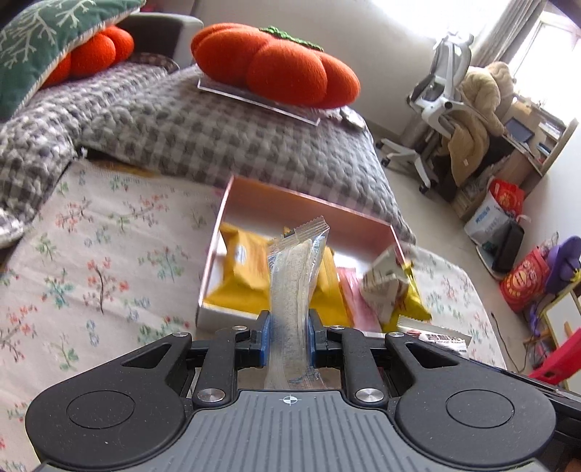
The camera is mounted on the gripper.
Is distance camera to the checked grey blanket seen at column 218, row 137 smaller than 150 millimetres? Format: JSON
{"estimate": false}
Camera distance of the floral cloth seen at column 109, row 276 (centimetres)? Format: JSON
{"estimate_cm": 23.4}
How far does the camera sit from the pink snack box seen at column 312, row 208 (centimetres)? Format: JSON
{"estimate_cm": 38.4}
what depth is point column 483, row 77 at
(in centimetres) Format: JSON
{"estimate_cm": 118.0}
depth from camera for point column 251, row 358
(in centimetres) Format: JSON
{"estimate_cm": 9.5}
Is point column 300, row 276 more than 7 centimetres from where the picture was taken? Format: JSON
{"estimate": true}
